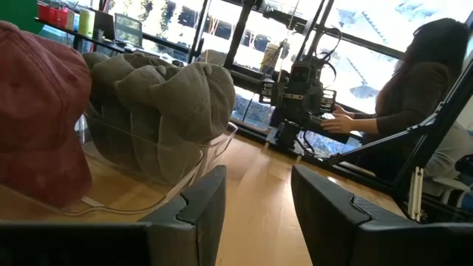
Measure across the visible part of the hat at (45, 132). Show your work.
True size ≈ 19.8 cm
Edge pixels: (45, 39), (45, 202)
Size in pixels = 202 - 39 = 163 px
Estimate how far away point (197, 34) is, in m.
3.46
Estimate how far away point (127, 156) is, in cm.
39.6
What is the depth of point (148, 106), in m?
0.34
